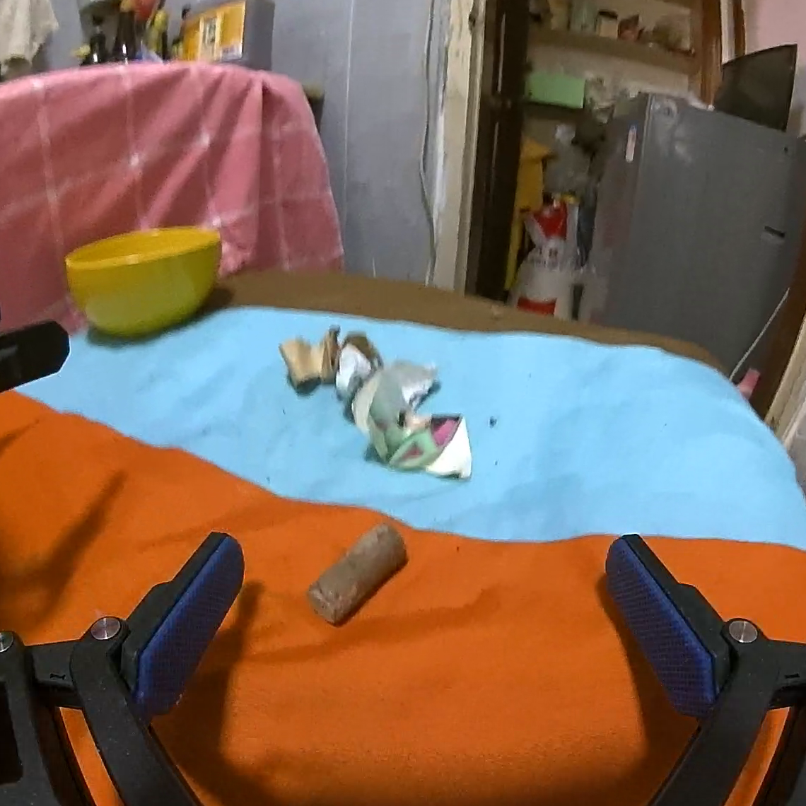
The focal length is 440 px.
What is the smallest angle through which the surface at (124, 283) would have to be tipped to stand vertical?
12°
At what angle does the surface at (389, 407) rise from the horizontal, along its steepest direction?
68°
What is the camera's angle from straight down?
56°
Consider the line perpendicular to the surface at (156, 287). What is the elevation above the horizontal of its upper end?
16°
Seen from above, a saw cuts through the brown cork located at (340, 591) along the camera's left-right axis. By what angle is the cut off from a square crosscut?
39°
